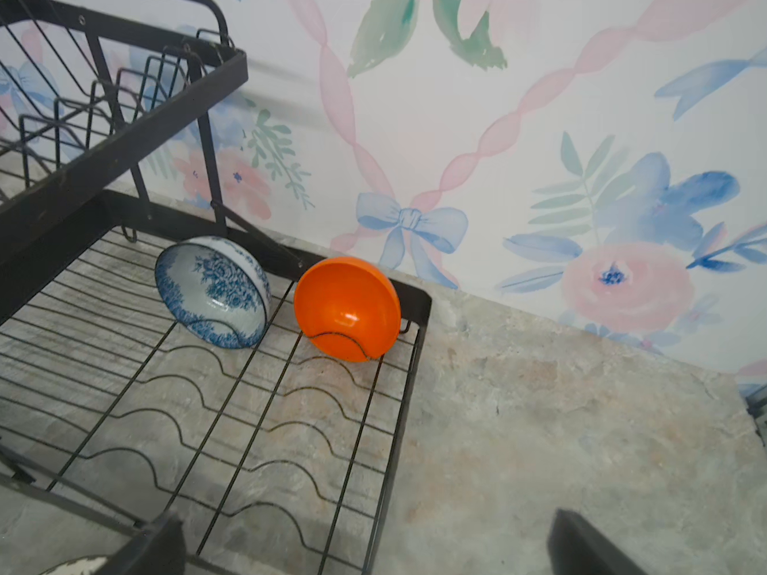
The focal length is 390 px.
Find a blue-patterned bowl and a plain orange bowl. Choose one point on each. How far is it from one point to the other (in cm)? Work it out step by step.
Blue-patterned bowl: at (211, 293), depth ≈ 42.1 cm
Plain orange bowl: at (346, 308), depth ≈ 41.3 cm
Gap in the image plane ≈ 14.8 cm
Depth gap = 42.1 − 41.3 = 0.8 cm
Distance = √(gap in the image plane² + depth gap²) = √(14.8² + 0.8²) = 14.8 cm
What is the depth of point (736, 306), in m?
0.440
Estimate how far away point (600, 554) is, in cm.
7.6
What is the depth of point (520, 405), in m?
0.431
